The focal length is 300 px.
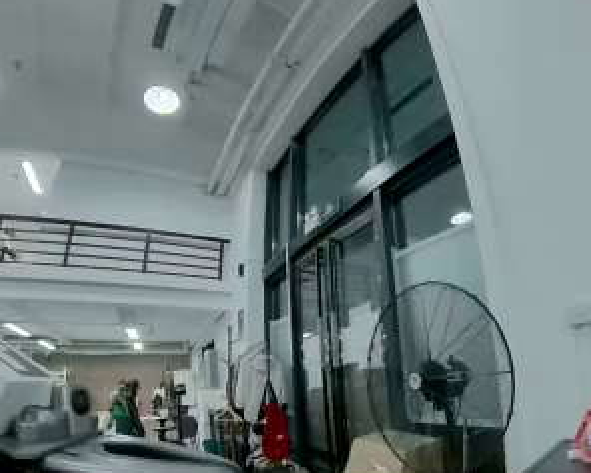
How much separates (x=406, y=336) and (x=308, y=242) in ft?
6.067

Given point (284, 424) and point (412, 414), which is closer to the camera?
point (412, 414)

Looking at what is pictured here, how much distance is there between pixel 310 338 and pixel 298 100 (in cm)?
327.2

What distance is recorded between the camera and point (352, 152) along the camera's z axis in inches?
133.67

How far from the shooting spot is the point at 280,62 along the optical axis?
4.175 metres

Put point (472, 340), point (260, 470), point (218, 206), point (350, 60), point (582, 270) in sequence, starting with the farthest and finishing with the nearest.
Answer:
point (218, 206)
point (350, 60)
point (260, 470)
point (472, 340)
point (582, 270)

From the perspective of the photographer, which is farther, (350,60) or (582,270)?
(350,60)

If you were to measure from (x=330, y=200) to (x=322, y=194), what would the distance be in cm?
28.7

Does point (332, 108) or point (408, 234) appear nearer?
point (408, 234)

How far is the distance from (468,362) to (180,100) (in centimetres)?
536.0

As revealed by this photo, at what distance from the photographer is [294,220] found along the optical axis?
4249mm

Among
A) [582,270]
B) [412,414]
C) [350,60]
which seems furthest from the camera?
[350,60]

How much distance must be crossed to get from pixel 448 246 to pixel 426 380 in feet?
3.665

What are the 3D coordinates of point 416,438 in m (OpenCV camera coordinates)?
(0.639, 1.119, 1.321)

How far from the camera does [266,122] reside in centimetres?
518.8

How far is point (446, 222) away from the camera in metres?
1.948

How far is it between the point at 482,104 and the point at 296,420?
3.375 meters

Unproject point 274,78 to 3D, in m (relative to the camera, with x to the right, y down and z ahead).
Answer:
(-0.369, -2.246, 4.419)

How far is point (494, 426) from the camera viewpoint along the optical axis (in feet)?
3.928

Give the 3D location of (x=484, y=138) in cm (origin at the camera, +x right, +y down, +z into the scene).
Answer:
(89.4, -54.7, 134.4)

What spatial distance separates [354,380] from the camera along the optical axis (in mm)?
2339

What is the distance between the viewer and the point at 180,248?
5.590 metres

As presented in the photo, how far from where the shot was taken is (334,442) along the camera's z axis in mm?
2281
